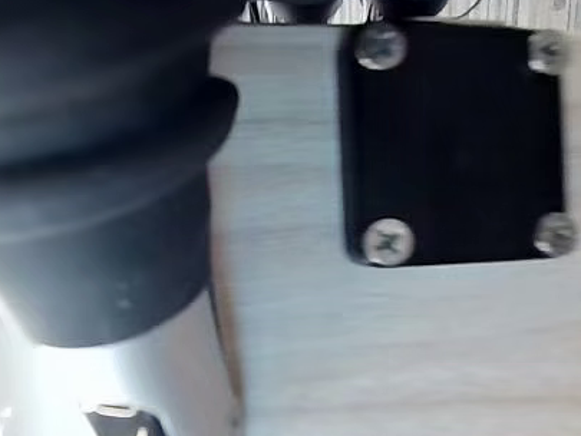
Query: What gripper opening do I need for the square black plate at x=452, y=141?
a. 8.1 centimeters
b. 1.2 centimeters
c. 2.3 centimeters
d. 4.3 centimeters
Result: d
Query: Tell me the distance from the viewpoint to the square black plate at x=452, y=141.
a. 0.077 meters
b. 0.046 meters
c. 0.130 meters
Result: a
